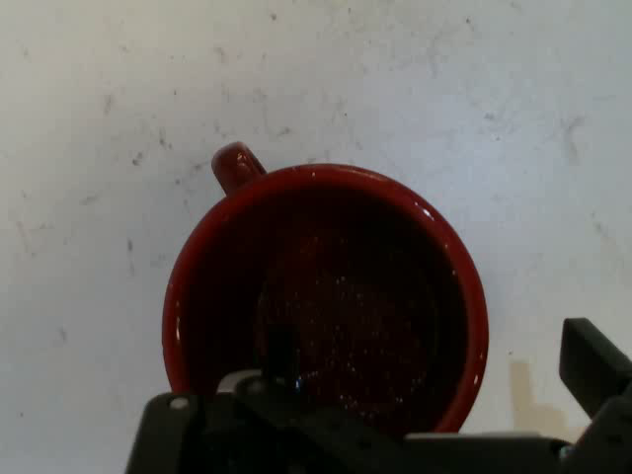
Length of the straight line joining point (105,96) and point (273,106)?
[A] 0.086 meters [B] 0.056 meters
A
Which would the camera see as farther away: point (186,95) or point (225,253)?
[A] point (186,95) [B] point (225,253)
A
What distance is there between point (573,177) and point (225,253)?
[A] 0.256 meters [B] 0.152 meters
B
